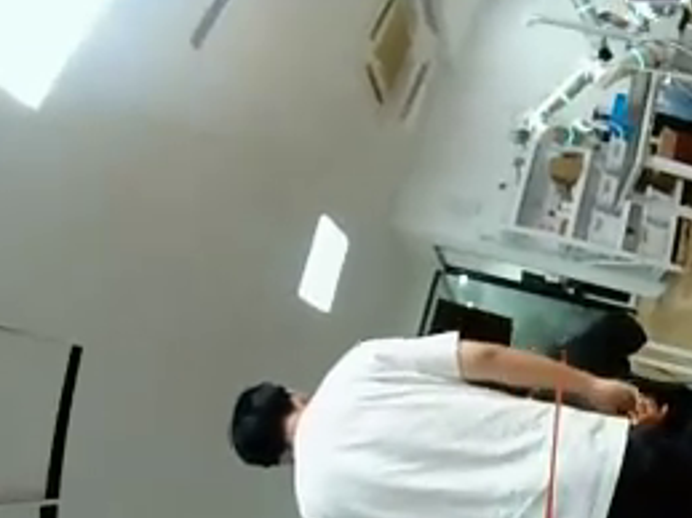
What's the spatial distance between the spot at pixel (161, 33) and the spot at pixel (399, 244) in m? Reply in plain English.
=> The spot at pixel (161, 33) and the spot at pixel (399, 244) are 3.56 meters apart.
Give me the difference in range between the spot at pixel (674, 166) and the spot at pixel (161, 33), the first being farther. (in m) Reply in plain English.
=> From the viewpoint, the spot at pixel (674, 166) is farther than the spot at pixel (161, 33) by approximately 0.52 meters.
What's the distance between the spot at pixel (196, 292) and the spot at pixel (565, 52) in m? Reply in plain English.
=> Between the spot at pixel (196, 292) and the spot at pixel (565, 52), the distance is 3.97 meters.
